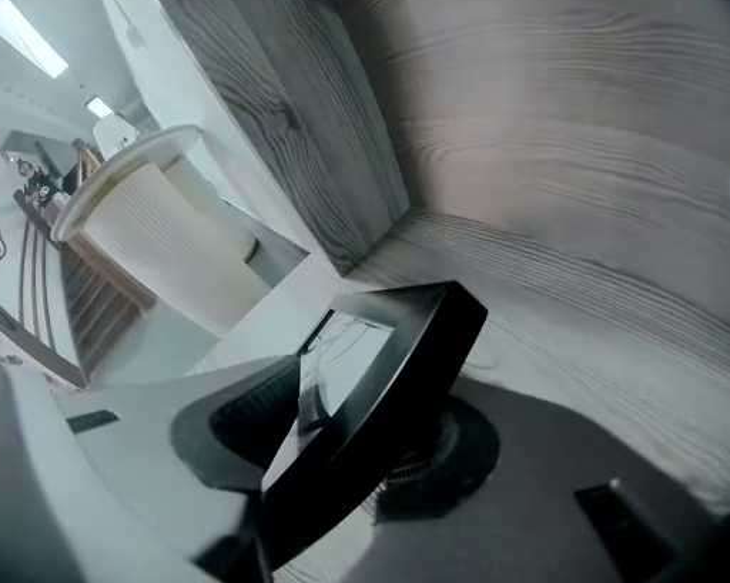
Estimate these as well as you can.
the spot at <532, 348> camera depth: 133 mm
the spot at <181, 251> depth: 483 mm
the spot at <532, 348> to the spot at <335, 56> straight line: 267 mm
